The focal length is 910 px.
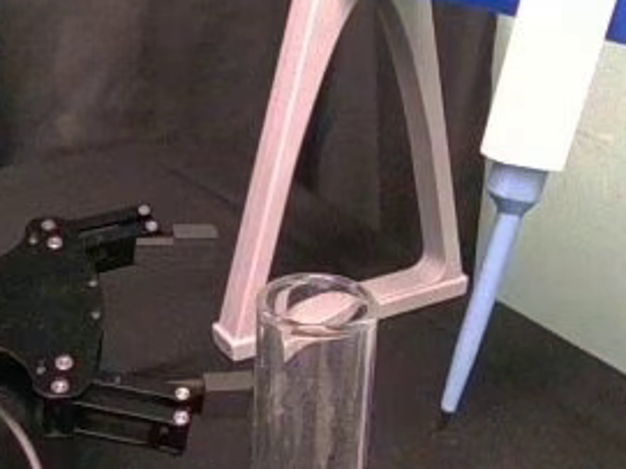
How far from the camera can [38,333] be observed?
31.6 cm

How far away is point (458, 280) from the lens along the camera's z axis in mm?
595

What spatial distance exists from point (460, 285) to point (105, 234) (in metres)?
0.29

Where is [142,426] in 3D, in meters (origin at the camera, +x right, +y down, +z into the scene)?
(-0.062, 0.070, 0.327)

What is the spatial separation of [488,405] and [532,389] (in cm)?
3.0

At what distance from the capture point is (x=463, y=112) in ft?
2.94

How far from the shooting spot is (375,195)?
3.146ft

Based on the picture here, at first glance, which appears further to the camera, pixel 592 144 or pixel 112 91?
pixel 592 144

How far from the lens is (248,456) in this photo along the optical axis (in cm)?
43.7

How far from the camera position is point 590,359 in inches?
20.91

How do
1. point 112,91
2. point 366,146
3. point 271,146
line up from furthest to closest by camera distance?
point 366,146
point 112,91
point 271,146

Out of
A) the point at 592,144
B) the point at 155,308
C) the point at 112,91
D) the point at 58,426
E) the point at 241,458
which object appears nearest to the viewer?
the point at 58,426

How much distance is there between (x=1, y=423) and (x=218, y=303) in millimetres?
160

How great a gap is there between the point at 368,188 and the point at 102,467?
0.58 metres

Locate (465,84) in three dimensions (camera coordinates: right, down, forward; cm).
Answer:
(14.4, -14.4, 88.7)

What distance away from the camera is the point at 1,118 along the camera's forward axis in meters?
0.73

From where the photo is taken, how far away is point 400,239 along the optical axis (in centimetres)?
93.3

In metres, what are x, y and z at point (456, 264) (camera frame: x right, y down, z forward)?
(0.091, 0.019, 0.595)

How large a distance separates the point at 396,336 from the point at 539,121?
25.8 centimetres

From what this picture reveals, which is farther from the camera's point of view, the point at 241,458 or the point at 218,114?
the point at 218,114

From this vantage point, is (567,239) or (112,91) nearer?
(112,91)

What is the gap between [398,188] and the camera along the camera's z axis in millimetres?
946

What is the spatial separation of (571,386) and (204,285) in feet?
0.74
